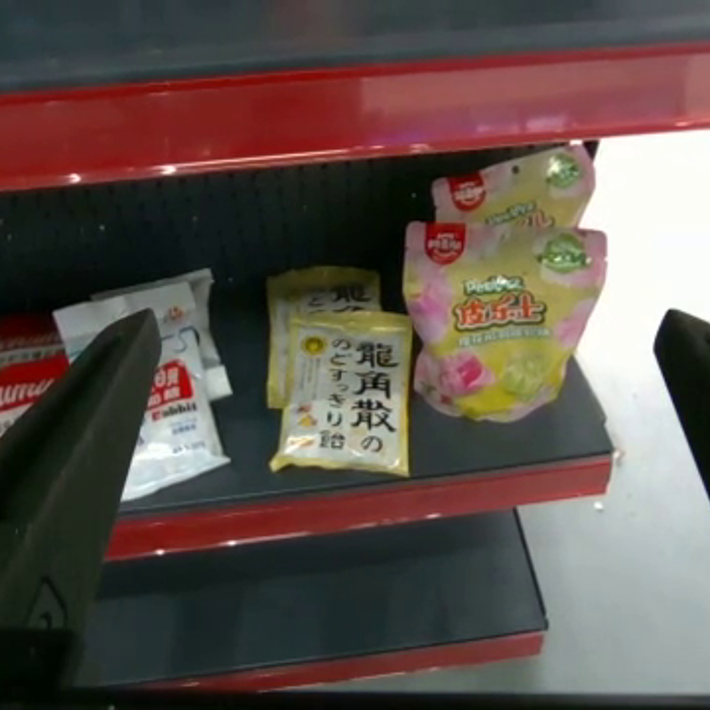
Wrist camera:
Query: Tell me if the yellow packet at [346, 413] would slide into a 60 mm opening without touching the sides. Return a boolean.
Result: false
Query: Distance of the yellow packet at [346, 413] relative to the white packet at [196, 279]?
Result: Somewhere around 25.2 cm.
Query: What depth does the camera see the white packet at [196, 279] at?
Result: I'd estimate 74.9 cm.
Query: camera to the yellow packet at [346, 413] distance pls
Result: That's 64.0 cm.
